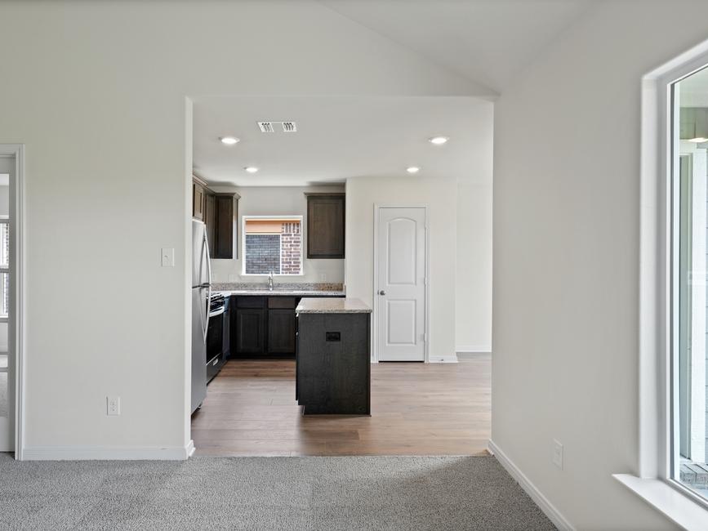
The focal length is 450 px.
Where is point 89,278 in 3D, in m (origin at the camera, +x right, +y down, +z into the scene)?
(-1.69, 0.09, 2.85)

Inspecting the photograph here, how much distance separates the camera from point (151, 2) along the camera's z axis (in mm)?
2833

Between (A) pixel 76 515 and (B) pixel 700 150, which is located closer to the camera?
(B) pixel 700 150

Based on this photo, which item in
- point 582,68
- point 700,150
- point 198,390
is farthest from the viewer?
point 198,390

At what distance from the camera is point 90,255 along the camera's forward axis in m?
2.85

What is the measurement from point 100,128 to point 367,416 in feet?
9.48

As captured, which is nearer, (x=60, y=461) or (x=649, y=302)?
(x=649, y=302)

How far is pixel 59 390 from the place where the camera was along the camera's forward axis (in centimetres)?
284

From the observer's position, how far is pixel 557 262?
2215 mm

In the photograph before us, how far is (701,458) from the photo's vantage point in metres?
1.57

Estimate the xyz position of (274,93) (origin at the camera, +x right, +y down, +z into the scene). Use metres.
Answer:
(-0.51, -1.10, 2.87)

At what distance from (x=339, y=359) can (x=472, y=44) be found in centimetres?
252

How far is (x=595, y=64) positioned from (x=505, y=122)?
924mm

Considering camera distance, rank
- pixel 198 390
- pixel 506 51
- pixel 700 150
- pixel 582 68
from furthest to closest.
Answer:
pixel 198 390
pixel 506 51
pixel 582 68
pixel 700 150

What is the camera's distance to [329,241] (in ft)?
20.9

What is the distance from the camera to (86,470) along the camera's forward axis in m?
2.70

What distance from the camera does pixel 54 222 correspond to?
2842mm

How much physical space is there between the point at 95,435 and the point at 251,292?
329cm

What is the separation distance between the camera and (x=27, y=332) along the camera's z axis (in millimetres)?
2836

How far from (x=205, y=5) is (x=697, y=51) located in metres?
2.64

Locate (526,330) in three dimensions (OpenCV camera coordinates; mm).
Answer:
(971, 366, 2553)

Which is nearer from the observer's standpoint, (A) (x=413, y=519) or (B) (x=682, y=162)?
(B) (x=682, y=162)

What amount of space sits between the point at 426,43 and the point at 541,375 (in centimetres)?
203
